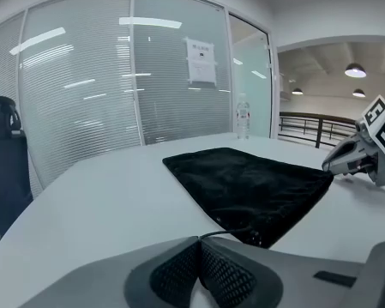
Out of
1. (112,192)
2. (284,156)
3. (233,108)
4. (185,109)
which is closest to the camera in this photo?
(112,192)

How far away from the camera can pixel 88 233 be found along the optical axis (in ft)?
0.400

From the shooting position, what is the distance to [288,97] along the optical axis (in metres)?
3.306

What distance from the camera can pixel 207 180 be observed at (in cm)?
22.7

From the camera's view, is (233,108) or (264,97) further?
(264,97)

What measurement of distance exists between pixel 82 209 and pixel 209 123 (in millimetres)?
1402

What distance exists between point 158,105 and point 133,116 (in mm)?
245

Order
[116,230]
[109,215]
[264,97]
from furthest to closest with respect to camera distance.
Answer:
[264,97]
[109,215]
[116,230]

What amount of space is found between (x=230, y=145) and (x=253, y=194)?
0.377 meters

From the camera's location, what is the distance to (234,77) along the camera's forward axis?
1475 millimetres

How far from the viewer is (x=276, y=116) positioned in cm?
190.6

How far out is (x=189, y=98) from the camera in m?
1.291

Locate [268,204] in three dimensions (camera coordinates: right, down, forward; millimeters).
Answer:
(99, 64, 143)

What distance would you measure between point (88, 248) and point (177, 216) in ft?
0.380

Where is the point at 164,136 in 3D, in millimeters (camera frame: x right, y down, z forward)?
(-275, -169, 1255)

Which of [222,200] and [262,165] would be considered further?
[262,165]

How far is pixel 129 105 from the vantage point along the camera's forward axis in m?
1.055

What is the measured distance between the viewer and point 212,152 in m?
0.415

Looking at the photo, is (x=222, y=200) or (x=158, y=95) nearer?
(x=222, y=200)

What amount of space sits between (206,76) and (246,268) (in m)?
1.562

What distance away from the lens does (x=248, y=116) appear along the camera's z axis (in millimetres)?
596

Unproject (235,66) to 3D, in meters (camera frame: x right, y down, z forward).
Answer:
(0.561, -1.207, 1.575)

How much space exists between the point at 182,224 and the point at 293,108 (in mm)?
4719
